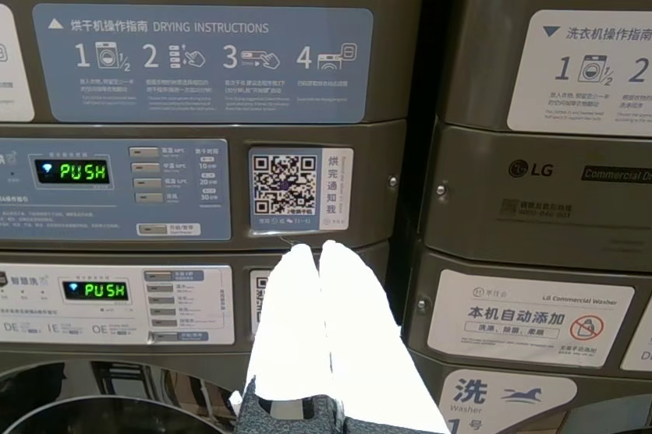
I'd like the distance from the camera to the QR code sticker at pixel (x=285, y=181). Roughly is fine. 49 centimeters.
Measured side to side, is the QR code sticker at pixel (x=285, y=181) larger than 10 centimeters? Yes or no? No.
